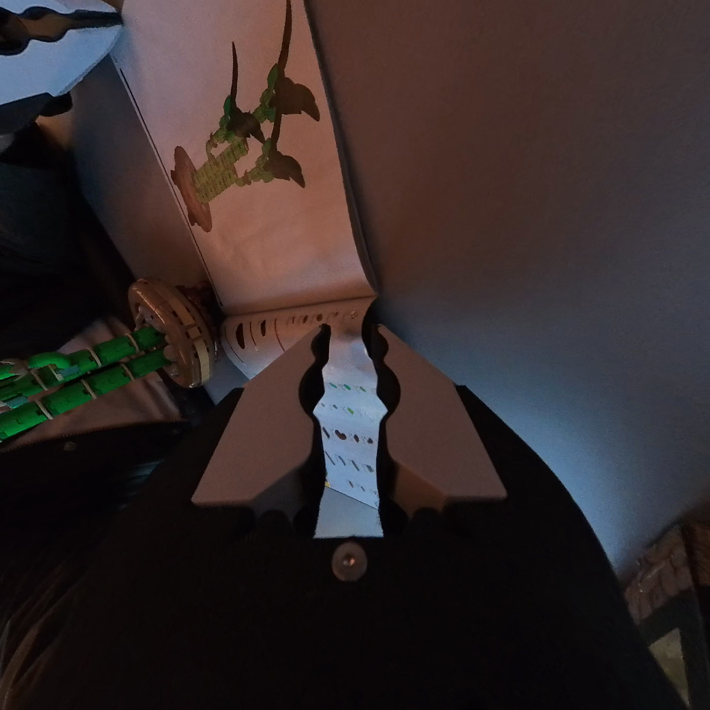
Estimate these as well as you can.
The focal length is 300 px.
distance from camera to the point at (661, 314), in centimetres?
It's about 9 centimetres away.
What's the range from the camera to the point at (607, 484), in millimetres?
Roughly 121 millimetres from the viewpoint.
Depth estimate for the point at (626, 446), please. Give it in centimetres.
Depth: 11 centimetres.
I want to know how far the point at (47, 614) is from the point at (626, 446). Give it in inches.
Around 17 inches, point to point.
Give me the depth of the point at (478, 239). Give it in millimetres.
Roughly 112 millimetres from the viewpoint.
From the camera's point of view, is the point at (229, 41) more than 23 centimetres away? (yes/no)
No.
